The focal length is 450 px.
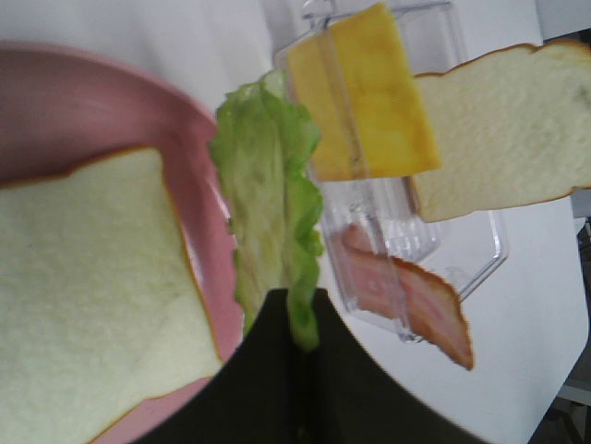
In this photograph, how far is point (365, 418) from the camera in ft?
0.212

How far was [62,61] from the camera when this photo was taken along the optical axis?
16.6 cm

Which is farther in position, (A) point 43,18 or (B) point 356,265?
(B) point 356,265

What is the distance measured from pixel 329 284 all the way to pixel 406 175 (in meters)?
0.100

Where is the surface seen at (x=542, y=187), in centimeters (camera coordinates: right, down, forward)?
(15.9, -0.9, 29.5)

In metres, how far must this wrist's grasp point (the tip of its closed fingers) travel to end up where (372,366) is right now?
0.043

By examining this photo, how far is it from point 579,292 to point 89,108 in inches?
23.93

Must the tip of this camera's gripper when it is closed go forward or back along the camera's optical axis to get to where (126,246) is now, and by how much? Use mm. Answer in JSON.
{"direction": "forward", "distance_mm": 55}

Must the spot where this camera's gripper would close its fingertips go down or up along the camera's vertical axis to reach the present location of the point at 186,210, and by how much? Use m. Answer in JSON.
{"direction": "up", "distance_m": 0.028}

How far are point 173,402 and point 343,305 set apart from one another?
126mm

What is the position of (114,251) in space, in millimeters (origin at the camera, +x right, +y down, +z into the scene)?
(-68, 19, 173)

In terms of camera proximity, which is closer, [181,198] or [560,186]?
[181,198]

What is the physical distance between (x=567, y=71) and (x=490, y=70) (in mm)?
42

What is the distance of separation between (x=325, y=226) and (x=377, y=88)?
101 mm

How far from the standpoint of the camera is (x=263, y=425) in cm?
6.3

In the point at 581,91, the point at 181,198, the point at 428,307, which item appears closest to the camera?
the point at 181,198

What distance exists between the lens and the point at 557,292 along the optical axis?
530 mm

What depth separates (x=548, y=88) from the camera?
10.92 inches

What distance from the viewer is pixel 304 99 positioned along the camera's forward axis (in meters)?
0.260

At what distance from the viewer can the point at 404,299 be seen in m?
0.250

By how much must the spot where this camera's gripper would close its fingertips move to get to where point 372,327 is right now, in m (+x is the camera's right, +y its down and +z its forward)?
(0.055, 0.056, 0.197)

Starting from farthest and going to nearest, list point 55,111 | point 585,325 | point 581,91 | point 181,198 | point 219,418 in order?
1. point 585,325
2. point 581,91
3. point 181,198
4. point 55,111
5. point 219,418

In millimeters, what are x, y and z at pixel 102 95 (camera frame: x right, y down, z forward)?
(-77, -42, 184)

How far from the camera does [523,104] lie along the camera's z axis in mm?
285

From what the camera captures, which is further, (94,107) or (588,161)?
(588,161)

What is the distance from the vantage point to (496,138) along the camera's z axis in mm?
297
